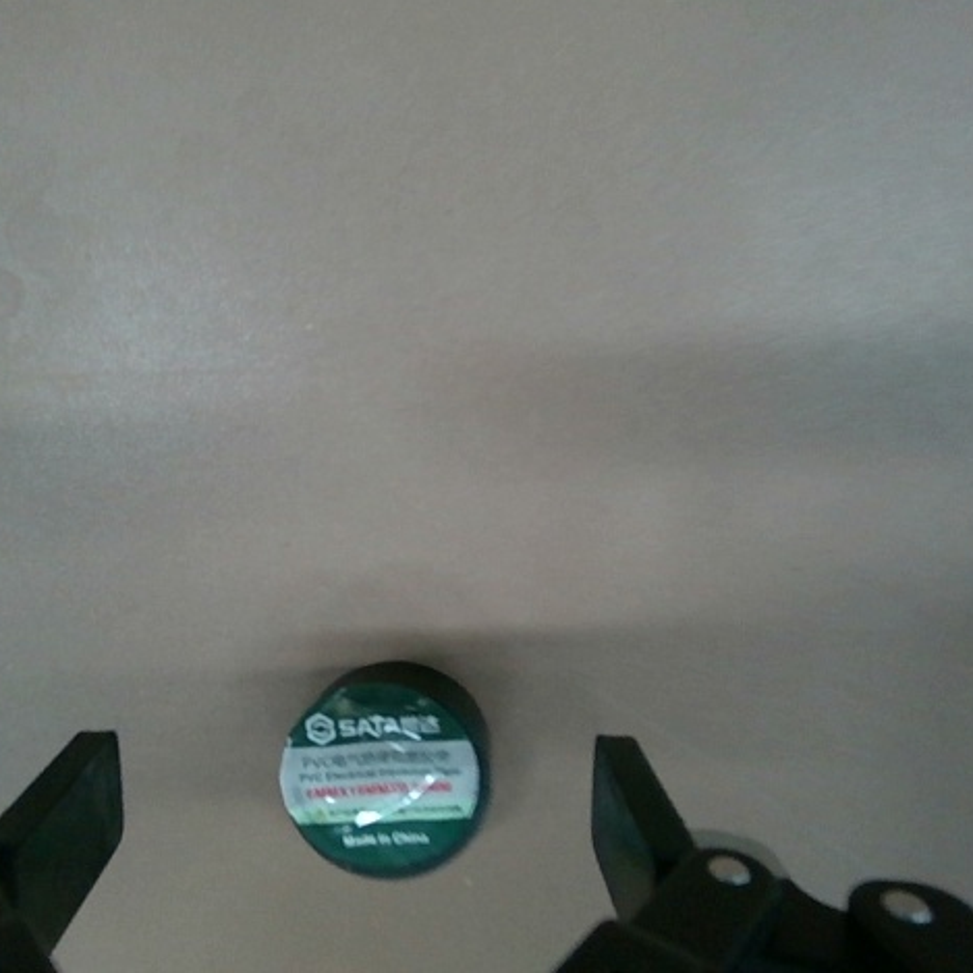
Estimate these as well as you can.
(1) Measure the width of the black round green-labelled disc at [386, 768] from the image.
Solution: approximately 5 centimeters
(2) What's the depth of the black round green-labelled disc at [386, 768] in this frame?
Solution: approximately 20 centimeters
